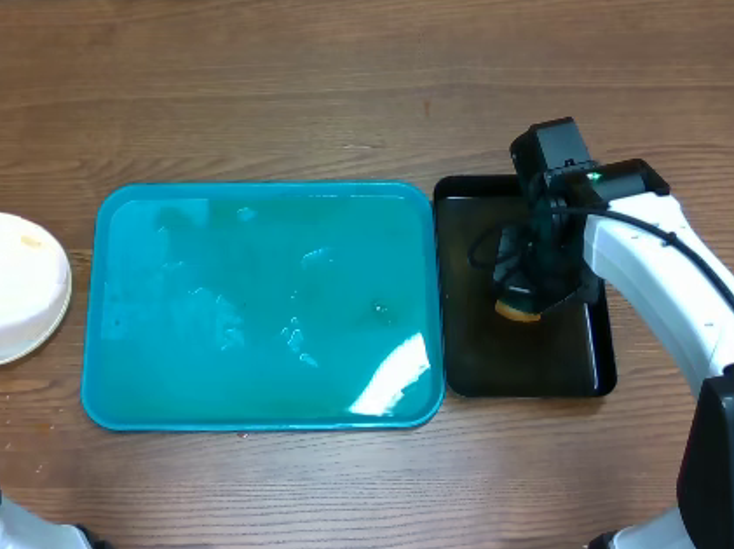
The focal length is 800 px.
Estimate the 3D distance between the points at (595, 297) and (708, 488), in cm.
32.2
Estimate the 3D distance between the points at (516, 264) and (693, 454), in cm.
32.9
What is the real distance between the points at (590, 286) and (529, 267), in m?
0.064
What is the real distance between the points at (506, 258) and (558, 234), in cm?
15.6
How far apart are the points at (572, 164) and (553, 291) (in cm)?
14.2
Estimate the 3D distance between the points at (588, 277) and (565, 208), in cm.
18.4
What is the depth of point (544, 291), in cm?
76.9
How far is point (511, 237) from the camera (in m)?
0.789
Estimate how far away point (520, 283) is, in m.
0.774
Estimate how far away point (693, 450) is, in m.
0.471
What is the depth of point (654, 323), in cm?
53.7
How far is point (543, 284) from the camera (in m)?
0.757
